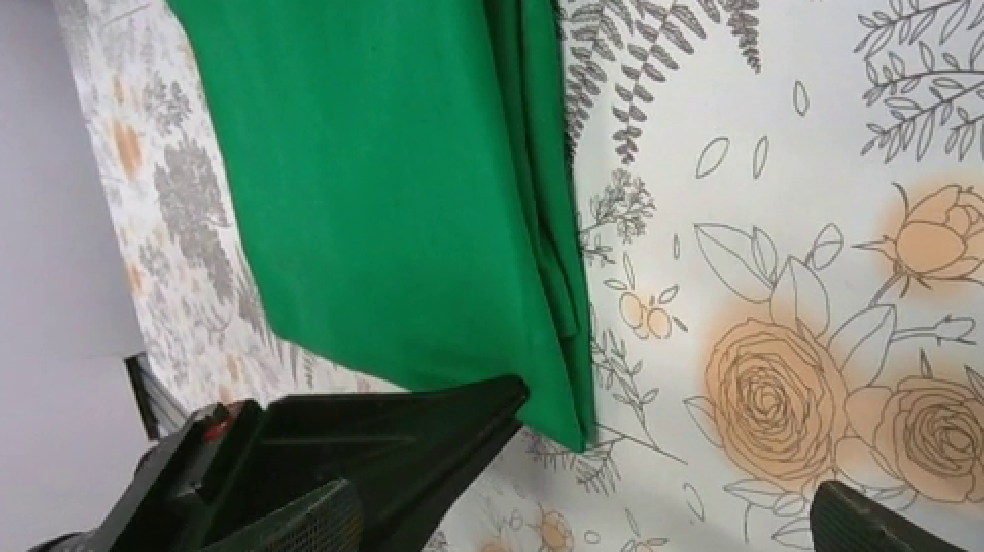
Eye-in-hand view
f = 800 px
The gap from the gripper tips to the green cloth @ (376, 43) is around 16 cm.
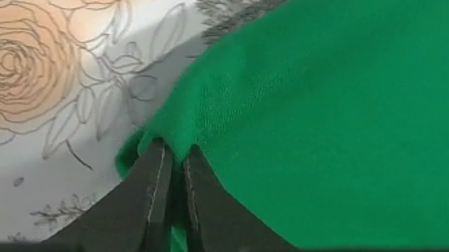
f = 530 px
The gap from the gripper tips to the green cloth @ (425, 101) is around 11 cm.
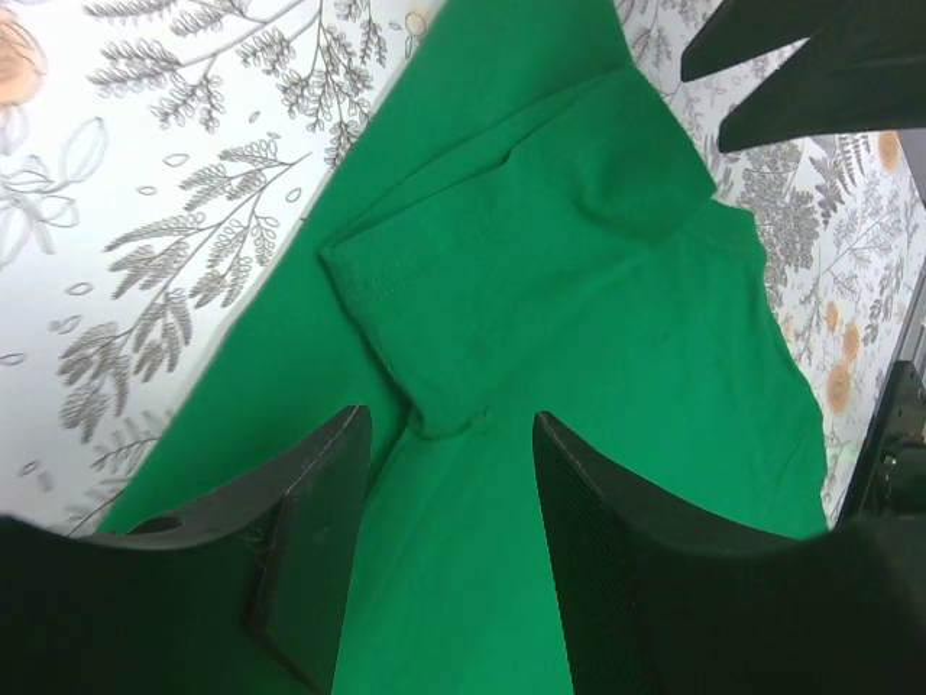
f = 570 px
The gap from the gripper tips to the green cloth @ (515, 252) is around 11 cm.
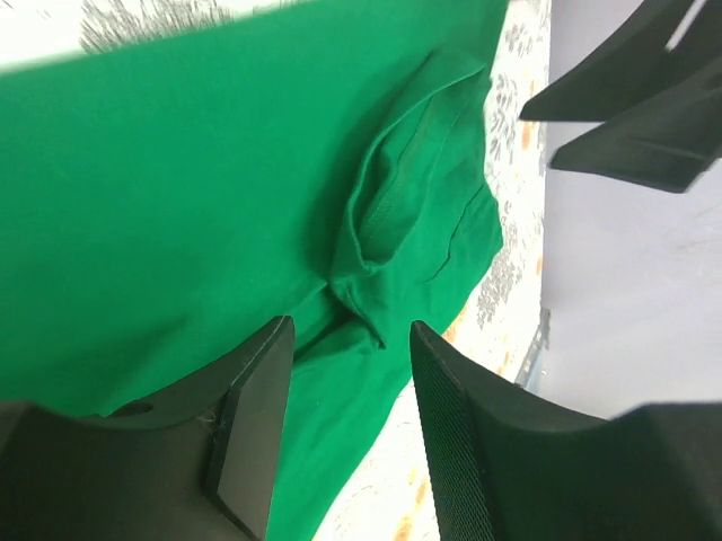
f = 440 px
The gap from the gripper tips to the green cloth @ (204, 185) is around 7 cm.
